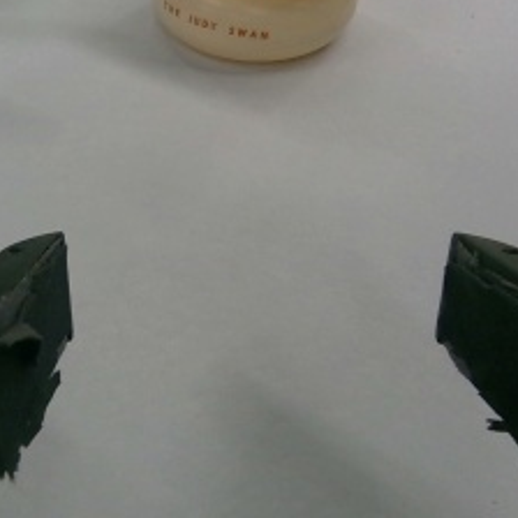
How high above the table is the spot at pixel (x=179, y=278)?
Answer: 0.0 centimeters
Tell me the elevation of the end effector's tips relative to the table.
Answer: 4.8 centimeters
